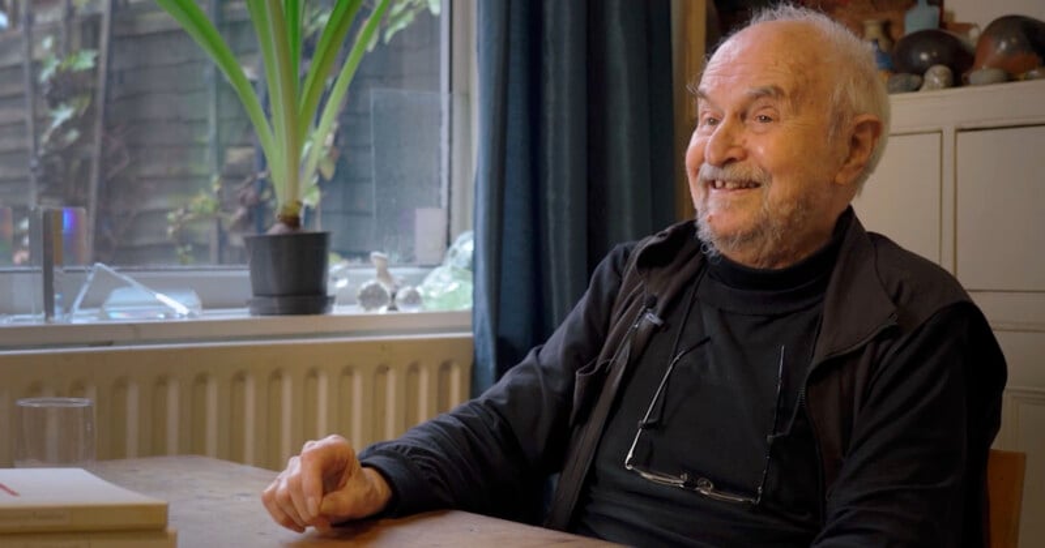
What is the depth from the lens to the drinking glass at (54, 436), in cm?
160.4
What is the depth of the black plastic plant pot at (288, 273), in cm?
252.5
